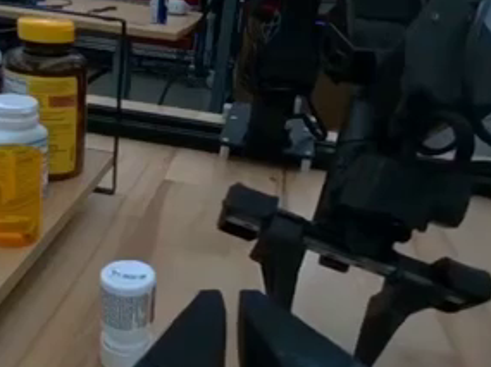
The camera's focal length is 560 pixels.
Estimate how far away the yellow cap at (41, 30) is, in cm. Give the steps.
Real size ~ 4.6 cm
Opposite edges: (17, 28), (74, 33)
Size in pixels = sqrt((74 - 17)**2 + (33 - 28)**2) = 57 px
Distance from the camera = focal length * real size / size in pixels = 560 * 4.6 / 57 = 45.2 cm
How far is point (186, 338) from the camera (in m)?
0.08
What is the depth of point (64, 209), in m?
0.46
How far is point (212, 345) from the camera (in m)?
0.08
